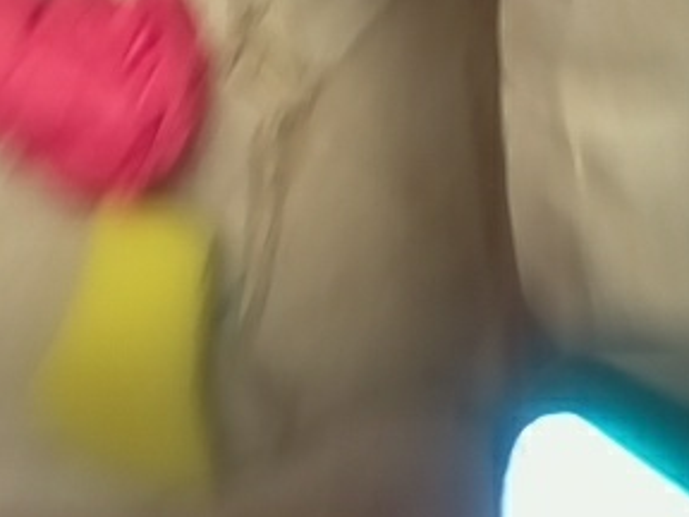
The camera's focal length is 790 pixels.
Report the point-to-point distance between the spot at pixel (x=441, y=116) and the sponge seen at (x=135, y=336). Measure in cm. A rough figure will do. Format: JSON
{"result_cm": 9}
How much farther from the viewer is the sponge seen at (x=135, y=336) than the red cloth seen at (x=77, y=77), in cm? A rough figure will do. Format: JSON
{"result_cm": 3}
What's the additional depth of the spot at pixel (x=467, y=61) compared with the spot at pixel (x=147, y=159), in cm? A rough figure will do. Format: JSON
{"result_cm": 5}
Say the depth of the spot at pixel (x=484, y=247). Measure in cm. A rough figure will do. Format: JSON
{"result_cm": 20}
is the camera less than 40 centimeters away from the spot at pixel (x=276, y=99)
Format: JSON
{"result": true}
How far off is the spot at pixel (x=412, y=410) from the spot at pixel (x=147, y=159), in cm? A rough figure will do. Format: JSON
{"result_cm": 10}
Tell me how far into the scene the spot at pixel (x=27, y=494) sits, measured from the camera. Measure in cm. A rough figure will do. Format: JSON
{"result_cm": 19}
